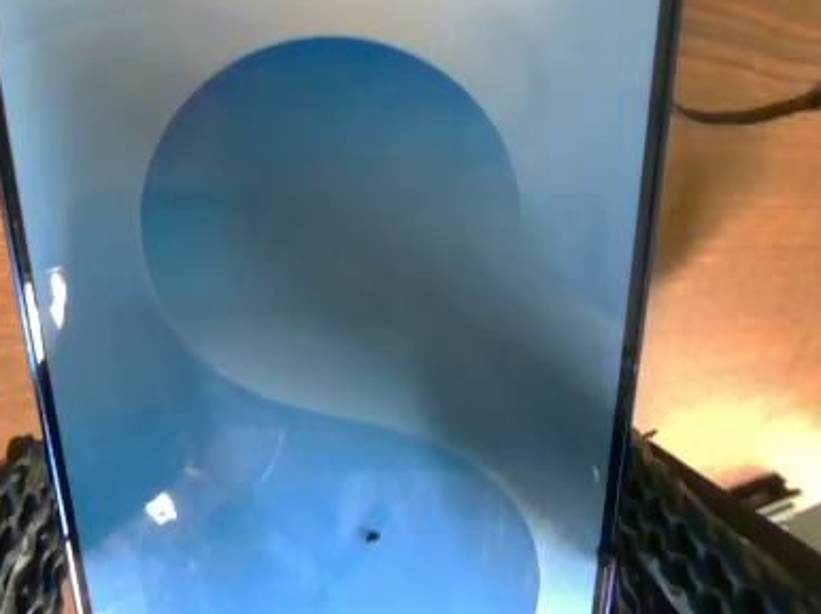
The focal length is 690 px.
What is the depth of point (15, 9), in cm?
7.6
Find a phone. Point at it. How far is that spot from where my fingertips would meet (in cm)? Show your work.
Where the fingertips would meet: at (341, 481), depth ≈ 9.5 cm
Phone: at (326, 47), depth ≈ 7.9 cm
Forward = object depth − fingertip depth = 7.9 − 9.5 = -1.6 cm
Right of the fingertips ≈ -0.2 cm
Down from the fingertips ≈ -5.5 cm
Distance = √(forward² + right² + down²) = √((-1.6)² + (-0.2)² + (-5.5)²) = 5.7 cm
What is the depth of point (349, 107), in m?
0.081
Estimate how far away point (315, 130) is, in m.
0.082
